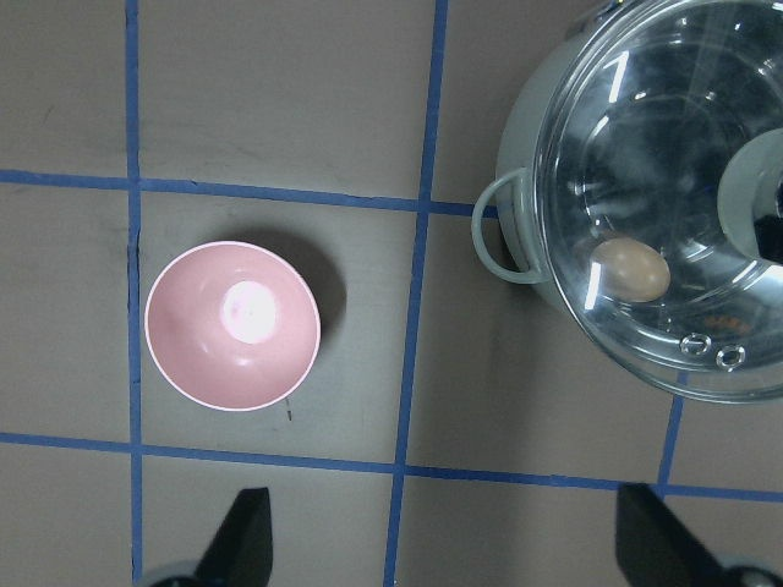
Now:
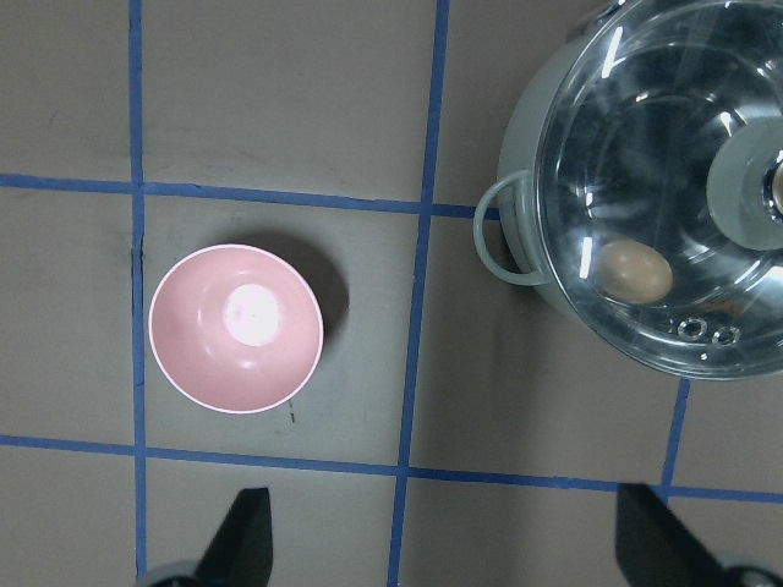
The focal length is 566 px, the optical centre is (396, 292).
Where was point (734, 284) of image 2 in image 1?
[732, 283]
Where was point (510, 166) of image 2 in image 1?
[509, 164]
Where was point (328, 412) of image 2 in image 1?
[325, 410]
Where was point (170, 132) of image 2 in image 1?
[167, 128]
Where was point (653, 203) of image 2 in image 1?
[653, 201]
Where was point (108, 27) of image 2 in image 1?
[104, 22]
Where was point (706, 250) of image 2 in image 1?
[704, 248]
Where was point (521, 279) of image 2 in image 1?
[519, 277]
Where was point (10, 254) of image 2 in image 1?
[5, 251]
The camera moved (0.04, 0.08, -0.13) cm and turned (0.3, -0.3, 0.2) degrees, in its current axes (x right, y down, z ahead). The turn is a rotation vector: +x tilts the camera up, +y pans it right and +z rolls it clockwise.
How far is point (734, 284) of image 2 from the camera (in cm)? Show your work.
Match in image 1: (732, 283)
Lens distortion: small
Without the rotation = (732, 283) rotated by (-0.3, 0.3, -0.2) degrees = (736, 285)
Disparity in x = 736 - 734 = 2 px, too small to triangulate
Depth ≈ 38.8 cm
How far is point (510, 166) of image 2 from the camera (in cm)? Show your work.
Match in image 1: (509, 164)
Lens distortion: small
Without the rotation = (509, 164) rotated by (-0.3, 0.3, -0.2) degrees = (512, 167)
Disparity in x = 512 - 510 = 2 px, too small to triangulate
Depth ≈ 40.3 cm
